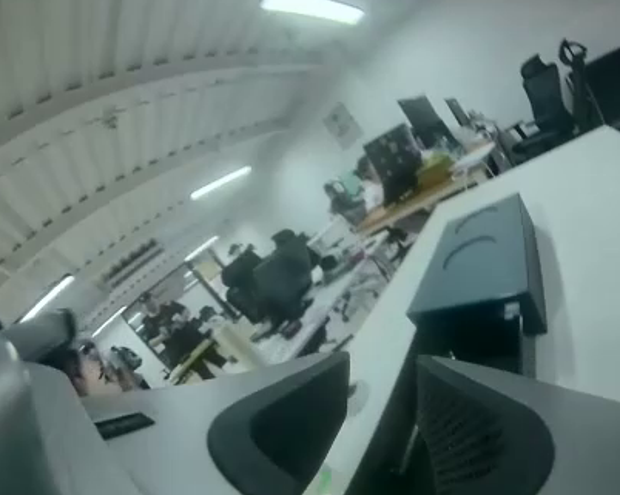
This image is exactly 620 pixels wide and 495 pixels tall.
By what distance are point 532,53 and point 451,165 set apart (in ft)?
9.260

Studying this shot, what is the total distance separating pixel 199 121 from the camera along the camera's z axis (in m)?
3.565

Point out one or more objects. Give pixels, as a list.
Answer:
- green box [481,252]

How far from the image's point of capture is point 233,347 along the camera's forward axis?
775mm

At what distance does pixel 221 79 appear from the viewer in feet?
9.712

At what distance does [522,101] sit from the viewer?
6.683 feet

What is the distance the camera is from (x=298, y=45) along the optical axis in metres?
3.071

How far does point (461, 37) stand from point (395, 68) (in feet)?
3.723

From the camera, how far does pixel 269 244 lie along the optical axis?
23.646 feet

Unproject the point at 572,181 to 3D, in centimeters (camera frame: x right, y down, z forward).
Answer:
(67.3, -17.9, 35.3)

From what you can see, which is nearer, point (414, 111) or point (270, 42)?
point (414, 111)

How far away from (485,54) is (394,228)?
289.9cm

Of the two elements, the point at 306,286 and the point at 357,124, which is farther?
the point at 357,124

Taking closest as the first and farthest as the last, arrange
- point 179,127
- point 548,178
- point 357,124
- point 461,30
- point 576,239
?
point 576,239 < point 548,178 < point 461,30 < point 179,127 < point 357,124

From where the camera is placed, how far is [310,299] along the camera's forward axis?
1119 millimetres

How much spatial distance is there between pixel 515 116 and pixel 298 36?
11.322ft

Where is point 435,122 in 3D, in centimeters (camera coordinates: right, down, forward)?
(103.4, -110.5, 166.9)

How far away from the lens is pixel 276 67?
10.085 feet
